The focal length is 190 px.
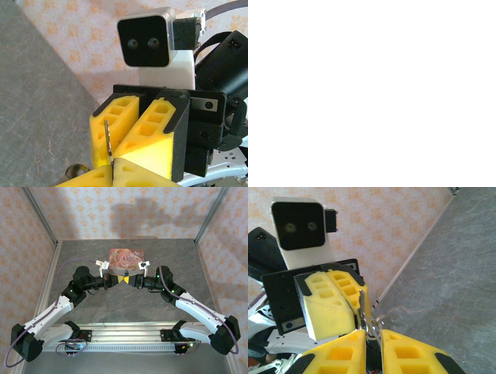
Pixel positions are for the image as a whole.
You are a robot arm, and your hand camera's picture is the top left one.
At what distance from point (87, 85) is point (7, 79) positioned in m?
0.354

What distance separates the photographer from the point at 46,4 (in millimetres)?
736

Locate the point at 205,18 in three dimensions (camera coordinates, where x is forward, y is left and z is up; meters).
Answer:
(0.176, -0.071, 0.066)

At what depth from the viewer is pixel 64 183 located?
69mm

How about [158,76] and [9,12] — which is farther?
[9,12]

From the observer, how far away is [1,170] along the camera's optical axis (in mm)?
330

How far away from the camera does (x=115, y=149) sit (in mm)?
117

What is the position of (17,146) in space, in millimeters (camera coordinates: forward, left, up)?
(382, 220, -109)

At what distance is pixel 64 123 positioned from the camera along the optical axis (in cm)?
53.4

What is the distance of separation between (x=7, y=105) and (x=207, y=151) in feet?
1.392

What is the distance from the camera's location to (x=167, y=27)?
14.0 centimetres

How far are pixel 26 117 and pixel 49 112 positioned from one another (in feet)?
0.256

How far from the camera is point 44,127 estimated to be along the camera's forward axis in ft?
1.538

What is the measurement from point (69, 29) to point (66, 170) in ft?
1.731

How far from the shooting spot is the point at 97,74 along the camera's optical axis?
76.6 cm

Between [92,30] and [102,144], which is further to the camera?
[92,30]

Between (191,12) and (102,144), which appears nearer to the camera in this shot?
(102,144)
